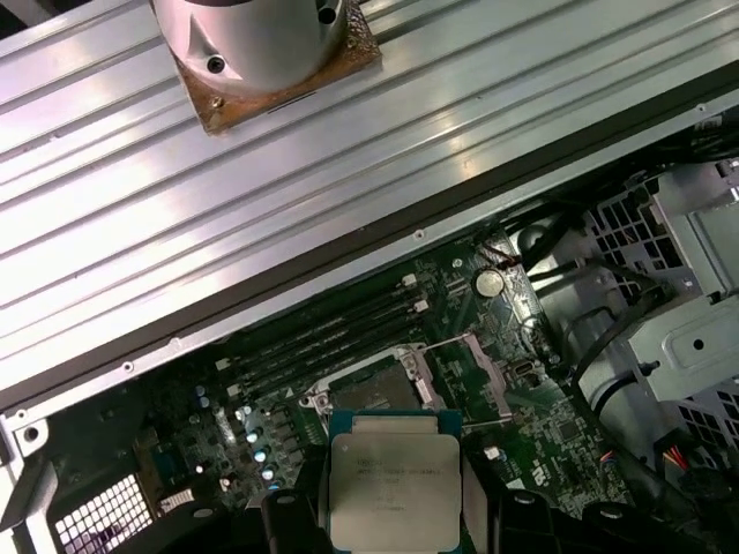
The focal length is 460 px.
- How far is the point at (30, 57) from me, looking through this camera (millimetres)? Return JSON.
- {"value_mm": 383}
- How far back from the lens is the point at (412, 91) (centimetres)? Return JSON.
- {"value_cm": 38.0}
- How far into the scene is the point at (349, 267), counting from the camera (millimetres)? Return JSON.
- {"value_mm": 196}
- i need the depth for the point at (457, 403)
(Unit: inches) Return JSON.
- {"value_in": 13.3}
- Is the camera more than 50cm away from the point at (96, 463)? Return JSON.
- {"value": false}
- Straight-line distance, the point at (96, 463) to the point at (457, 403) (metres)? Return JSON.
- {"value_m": 0.234}
